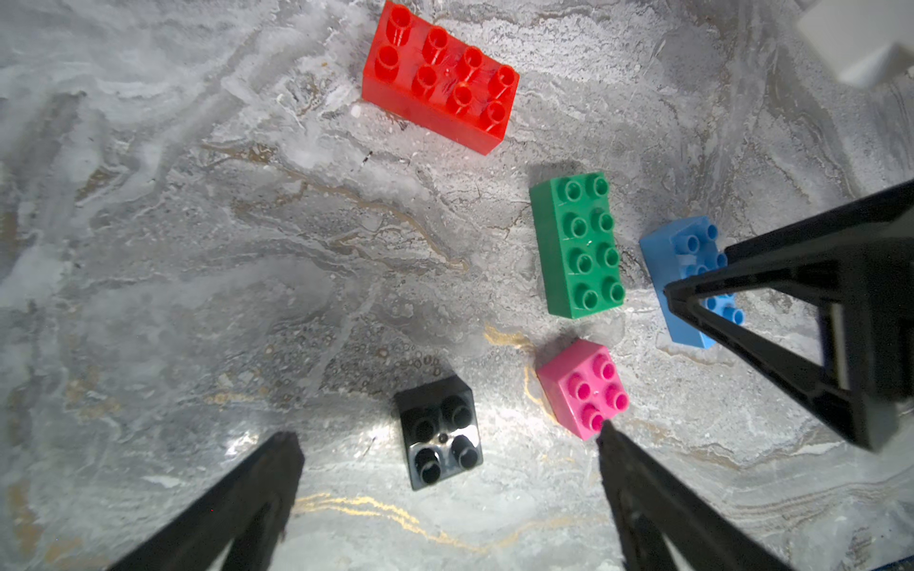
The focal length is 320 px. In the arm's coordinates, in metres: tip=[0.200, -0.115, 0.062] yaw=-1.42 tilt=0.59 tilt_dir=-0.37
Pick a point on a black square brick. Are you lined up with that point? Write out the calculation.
Black square brick: pixel (438, 430)
Where the gripper would land: (425, 411)
Offset right in the image ≈ 0.006 m
Offset up in the image ≈ -0.008 m
Image right, in the arm's axes = (cos(yaw), sin(yaw)) = (cos(-1.42), sin(-1.42)) = (0.150, -0.989)
Image up, in the arm's axes = (-sin(yaw), cos(yaw)) = (0.989, 0.150)
Move = offset right × image right + offset up × image up = 0.006 × (0.150, -0.989) + (-0.008) × (0.989, 0.150) = (-0.007, -0.007) m
Target = tip + move = (0.200, -0.115) + (-0.007, -0.007) = (0.193, -0.122) m
Distance to move = √((-0.007)² + (-0.007)²) = 0.010 m
Lined up (within 0.02 m)? 0.010 < 0.02, so yes
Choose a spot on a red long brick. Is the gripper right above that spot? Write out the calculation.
Red long brick: pixel (438, 73)
Where the gripper would land: (425, 411)
Offset right in the image ≈ 0.008 m
Offset up in the image ≈ 0.130 m
Image right, in the arm's axes = (cos(yaw), sin(yaw)) = (cos(-1.42), sin(-1.42)) = (0.150, -0.989)
Image up, in the arm's axes = (-sin(yaw), cos(yaw)) = (0.989, 0.150)
Move = offset right × image right + offset up × image up = 0.008 × (0.150, -0.989) + 0.130 × (0.989, 0.150) = (0.130, 0.012) m
Target = tip + move = (0.200, -0.115) + (0.130, 0.012) = (0.330, -0.103) m
Distance to move = √(0.130² + 0.012²) = 0.131 m
Lined up (within 0.02 m)? 0.131 ≥ 0.02, so no
